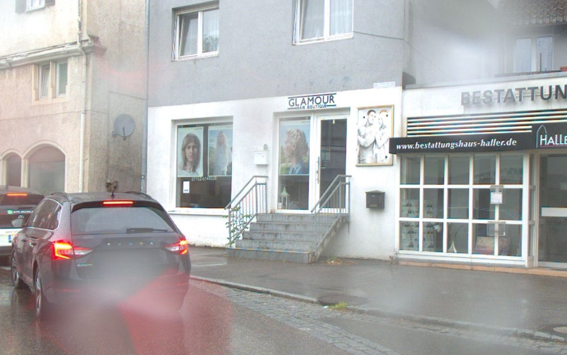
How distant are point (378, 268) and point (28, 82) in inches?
542

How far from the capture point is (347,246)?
16.5 metres

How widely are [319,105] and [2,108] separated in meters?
12.8

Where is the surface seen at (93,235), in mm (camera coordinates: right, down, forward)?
(-2130, 619, 7986)

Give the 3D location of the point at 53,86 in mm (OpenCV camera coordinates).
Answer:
(-7336, -2773, 22860)

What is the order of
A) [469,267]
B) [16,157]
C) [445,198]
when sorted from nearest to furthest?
[469,267] → [445,198] → [16,157]

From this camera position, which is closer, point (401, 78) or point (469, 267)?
point (469, 267)

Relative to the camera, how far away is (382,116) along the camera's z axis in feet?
52.9

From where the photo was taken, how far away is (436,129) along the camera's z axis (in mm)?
16190

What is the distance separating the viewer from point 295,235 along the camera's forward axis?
1593 centimetres

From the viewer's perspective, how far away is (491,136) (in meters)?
14.4

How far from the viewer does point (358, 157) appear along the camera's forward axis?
647 inches

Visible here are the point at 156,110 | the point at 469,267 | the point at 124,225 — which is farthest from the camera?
the point at 156,110

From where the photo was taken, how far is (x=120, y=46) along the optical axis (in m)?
22.7

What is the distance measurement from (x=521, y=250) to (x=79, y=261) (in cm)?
951

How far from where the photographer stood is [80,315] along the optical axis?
7.81 m

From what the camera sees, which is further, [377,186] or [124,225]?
[377,186]

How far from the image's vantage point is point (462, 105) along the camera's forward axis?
15289 mm

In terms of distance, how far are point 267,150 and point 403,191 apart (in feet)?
12.8

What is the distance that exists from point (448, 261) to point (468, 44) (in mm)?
7775

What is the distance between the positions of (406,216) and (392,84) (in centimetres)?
281

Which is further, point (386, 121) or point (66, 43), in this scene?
point (66, 43)

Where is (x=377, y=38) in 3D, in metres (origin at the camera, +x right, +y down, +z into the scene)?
(2.11, -2.96, 16.31)
